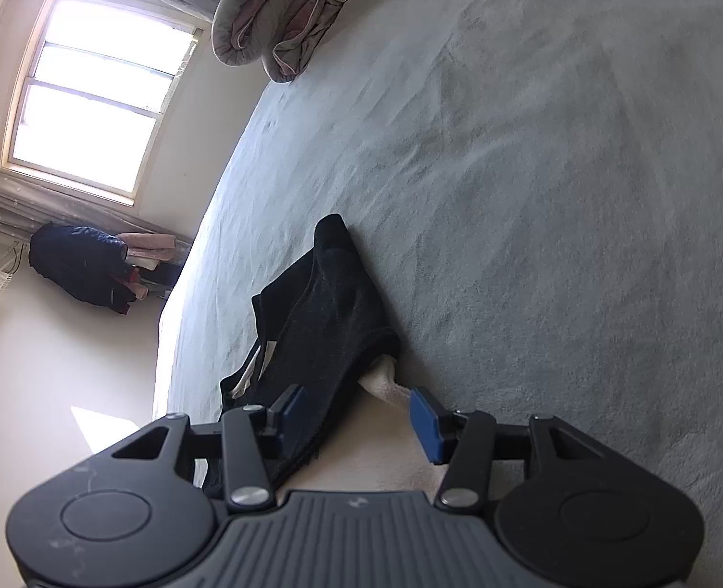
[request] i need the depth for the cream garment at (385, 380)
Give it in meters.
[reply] Close to 0.197 meters.
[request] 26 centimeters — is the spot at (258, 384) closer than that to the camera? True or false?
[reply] False.
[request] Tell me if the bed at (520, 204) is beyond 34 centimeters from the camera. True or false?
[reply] False.
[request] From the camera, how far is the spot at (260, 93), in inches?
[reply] 81.1 inches, roughly.
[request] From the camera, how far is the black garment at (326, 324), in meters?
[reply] Roughly 0.295 meters.
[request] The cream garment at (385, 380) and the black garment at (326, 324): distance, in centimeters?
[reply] ~11.0 centimeters
